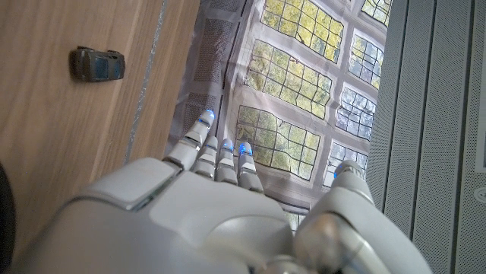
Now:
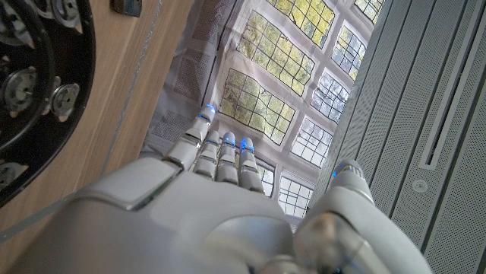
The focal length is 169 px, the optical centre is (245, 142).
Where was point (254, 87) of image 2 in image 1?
[270, 121]
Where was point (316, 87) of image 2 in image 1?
[338, 106]
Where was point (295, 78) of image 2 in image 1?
[313, 100]
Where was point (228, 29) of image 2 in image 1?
[232, 64]
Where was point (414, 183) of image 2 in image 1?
[476, 193]
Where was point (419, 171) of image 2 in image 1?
[478, 177]
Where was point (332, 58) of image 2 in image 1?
[349, 70]
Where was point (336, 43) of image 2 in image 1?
[351, 53]
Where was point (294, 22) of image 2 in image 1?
[302, 42]
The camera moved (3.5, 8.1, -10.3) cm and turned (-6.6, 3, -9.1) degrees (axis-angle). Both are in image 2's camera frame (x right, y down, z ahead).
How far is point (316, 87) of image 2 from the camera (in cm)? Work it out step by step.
In image 1: (338, 106)
Lens distortion: small
Corrected for the turn = (338, 106) rotated by (6.6, -3, 9.1) degrees = (335, 101)
Shift in x = 335 - 316 = 19 px
Pixels from centre = 335 - 245 = 90 px
Depth = (focal length * move right - pixels from centre * move ahead) / shift = (169 * 3.5 - 90 * (-10.3)) / 19 = (591.5 - (-927)) / 19 = 1518.5 / 19 = 79.9 cm
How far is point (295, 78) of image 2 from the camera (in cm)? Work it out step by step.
In image 1: (313, 100)
Lens distortion: small
Corrected for the turn = (313, 100) rotated by (6.6, -3, 9.1) degrees = (312, 91)
Shift in x = 312 - 295 = 17 px
Pixels from centre = 312 - 245 = 67 px
Depth = (focal length * move right - pixels from centre * move ahead) / shift = (169 * 3.5 - 67 * (-10.3)) / 17 = (591.5 - (-690.1)) / 17 = 1281.6 / 17 = 75.4 cm
